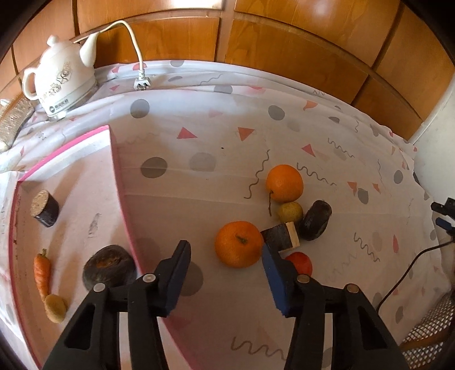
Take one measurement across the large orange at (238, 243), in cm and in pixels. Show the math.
Actual span ≈ 3.7 cm
Opposite edges: (233, 267), (244, 221)
Apparent span = √((244 − 233)² + (267 − 221)²) = 47 px
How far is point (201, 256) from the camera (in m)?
0.147
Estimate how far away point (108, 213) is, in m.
0.146
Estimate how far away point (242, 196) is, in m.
0.186
